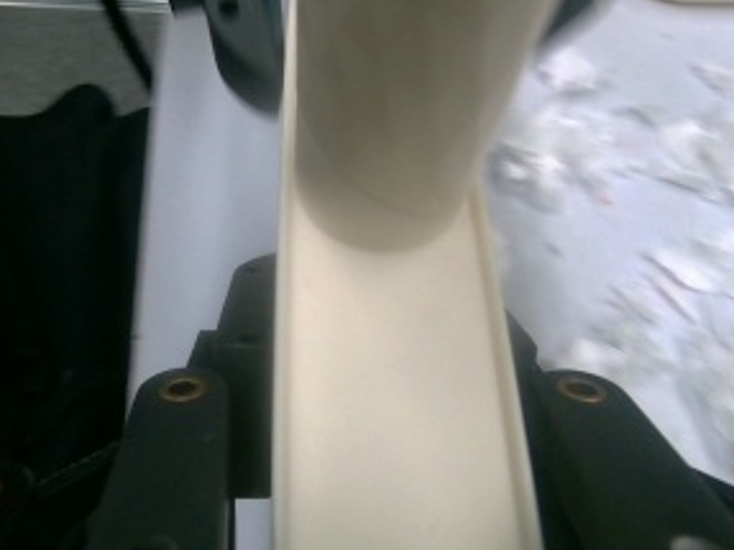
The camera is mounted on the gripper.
Looking through the camera, the surface at (609, 543) is about 54 millimeters away.
Seen from the camera, the cream brush at (392, 428) lies at a depth of 71 millimeters.
The distance from the cream brush at (392, 428) to the surface at (469, 461) is 10 millimeters.
The distance of the surface at (213, 121) from the surface at (609, 543) is about 213 millimeters.
In camera coordinates, the surface at (668, 78) has a depth of 282 millimeters.
The camera is separated from the surface at (213, 121) by 227 millimeters.
